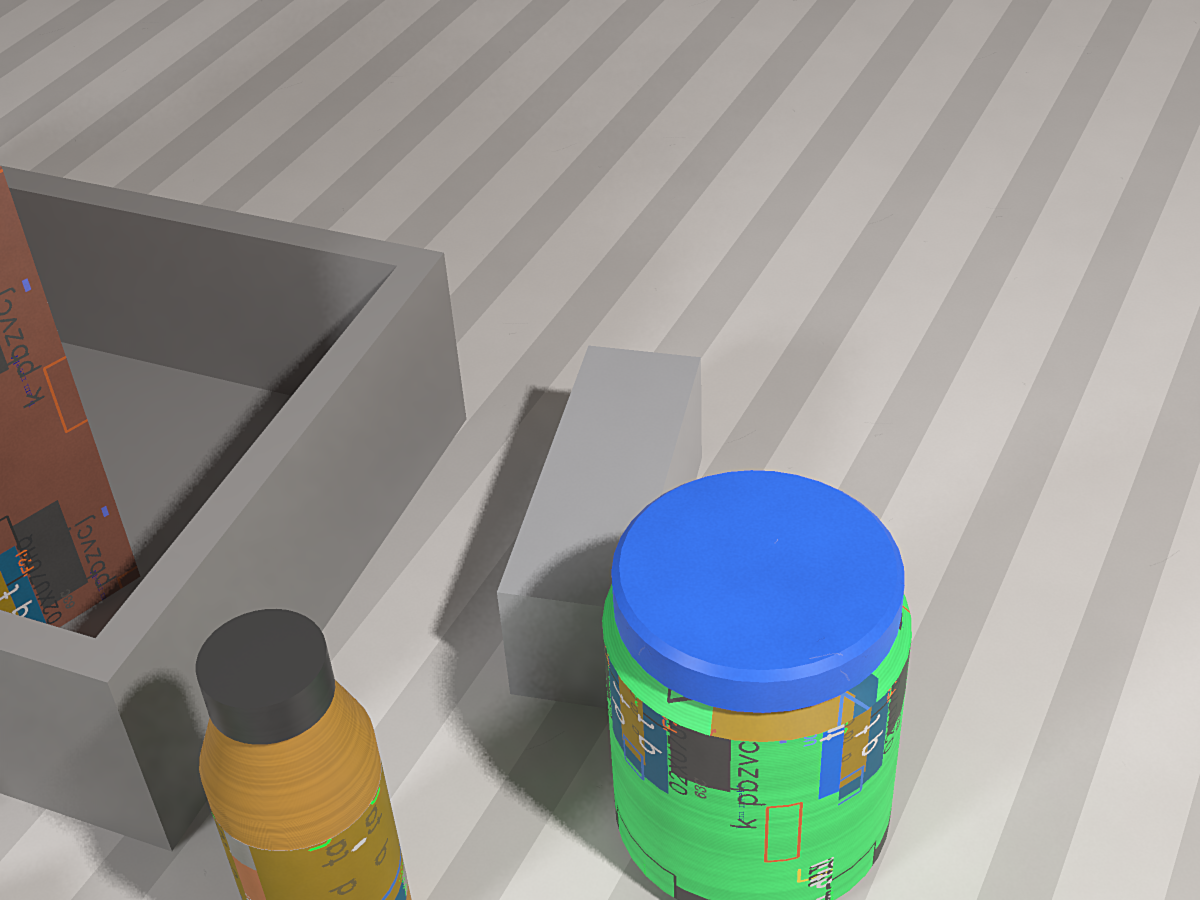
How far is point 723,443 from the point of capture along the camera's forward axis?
0.591 metres

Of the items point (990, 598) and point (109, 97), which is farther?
point (109, 97)

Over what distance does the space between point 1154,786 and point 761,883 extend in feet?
0.416

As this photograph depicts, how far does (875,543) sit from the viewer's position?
40.7 cm

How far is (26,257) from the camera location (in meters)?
0.461

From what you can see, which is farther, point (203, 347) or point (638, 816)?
point (203, 347)

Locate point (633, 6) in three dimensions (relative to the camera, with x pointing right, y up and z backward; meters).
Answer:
(0.017, 0.228, -0.844)

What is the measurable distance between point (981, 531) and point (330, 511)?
21.6cm

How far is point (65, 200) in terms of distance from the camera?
1.951 feet

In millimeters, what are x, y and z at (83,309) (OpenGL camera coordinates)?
(-199, 54, -631)

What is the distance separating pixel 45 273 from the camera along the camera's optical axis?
2.054 ft

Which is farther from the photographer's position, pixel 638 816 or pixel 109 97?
pixel 109 97

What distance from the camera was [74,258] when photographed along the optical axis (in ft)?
2.014

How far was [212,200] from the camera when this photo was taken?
2.385 ft

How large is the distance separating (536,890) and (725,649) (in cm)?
11.5

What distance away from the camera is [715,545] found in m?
0.409

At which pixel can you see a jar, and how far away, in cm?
(755,687), 38.0 cm

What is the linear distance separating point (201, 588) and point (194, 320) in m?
0.182
